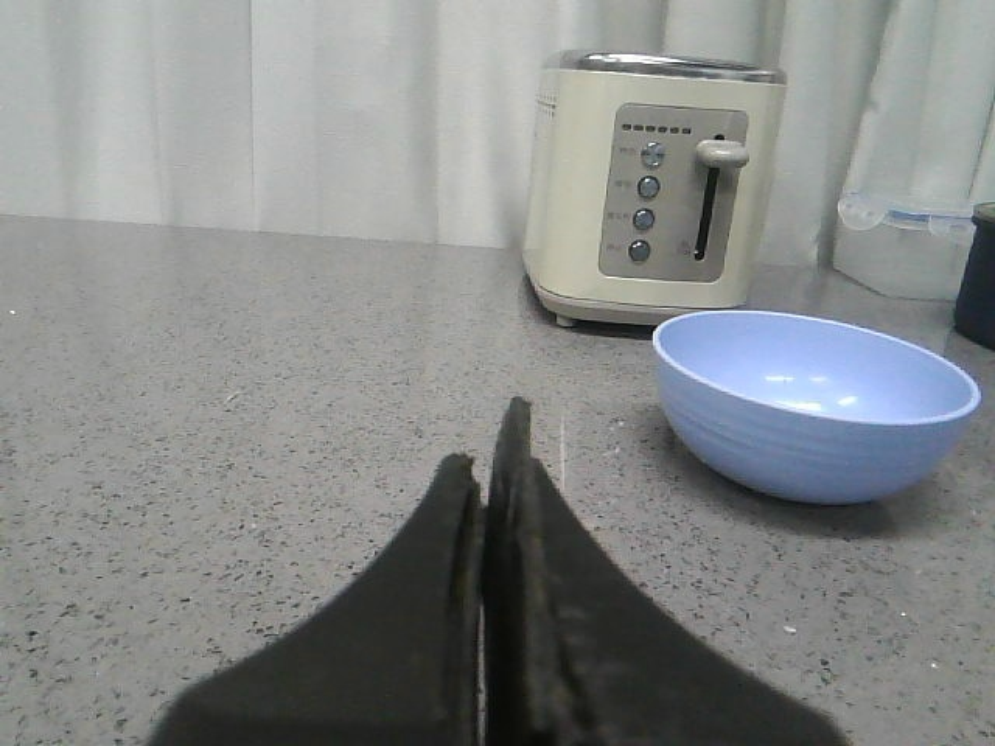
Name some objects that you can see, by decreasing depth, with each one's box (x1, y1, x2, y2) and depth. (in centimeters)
1. clear plastic container: [833, 193, 975, 300], 66.4 cm
2. cream toaster: [522, 51, 787, 325], 47.8 cm
3. blue bowl: [653, 311, 981, 504], 29.6 cm

